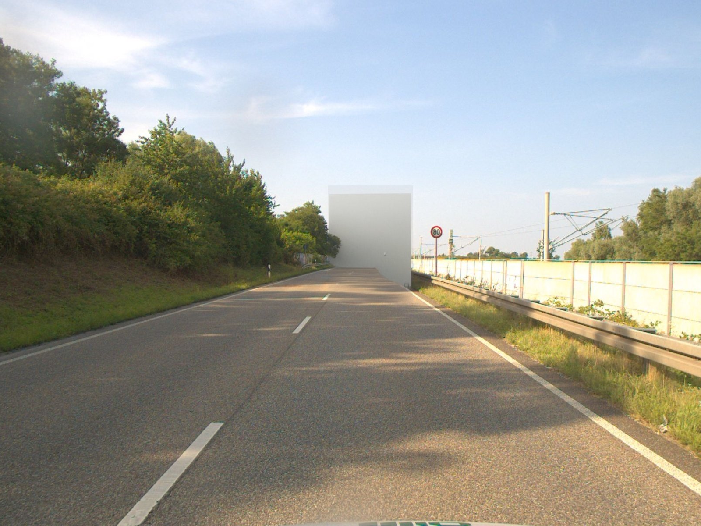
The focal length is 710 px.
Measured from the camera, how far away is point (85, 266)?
2823 cm

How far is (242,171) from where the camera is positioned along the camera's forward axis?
184 feet

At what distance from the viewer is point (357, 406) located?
7452 millimetres

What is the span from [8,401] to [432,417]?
437 centimetres

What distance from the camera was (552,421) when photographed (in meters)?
6.85

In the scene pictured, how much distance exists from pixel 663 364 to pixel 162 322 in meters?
12.1

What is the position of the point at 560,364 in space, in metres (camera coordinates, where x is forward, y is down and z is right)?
(10.23, 1.40, 3.06)

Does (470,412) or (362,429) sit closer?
(362,429)

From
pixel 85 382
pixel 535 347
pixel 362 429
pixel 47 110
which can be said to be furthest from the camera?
pixel 47 110

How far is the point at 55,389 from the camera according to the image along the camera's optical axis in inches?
322

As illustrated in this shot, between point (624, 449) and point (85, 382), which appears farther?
point (85, 382)

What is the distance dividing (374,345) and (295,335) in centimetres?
213

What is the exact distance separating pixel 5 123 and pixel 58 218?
20005 mm

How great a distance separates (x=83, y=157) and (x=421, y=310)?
44639mm

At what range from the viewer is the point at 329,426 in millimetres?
6564

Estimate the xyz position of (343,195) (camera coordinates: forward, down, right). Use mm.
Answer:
(31879, -2889, -315)

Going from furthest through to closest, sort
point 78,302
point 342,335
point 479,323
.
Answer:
point 78,302, point 479,323, point 342,335

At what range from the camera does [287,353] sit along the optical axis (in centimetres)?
1149

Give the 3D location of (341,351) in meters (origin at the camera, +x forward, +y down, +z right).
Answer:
(12.04, 1.43, -0.15)

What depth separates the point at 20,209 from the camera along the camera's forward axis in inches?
906

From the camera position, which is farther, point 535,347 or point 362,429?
point 535,347

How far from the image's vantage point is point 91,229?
30.1 m

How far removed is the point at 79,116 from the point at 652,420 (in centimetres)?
5075
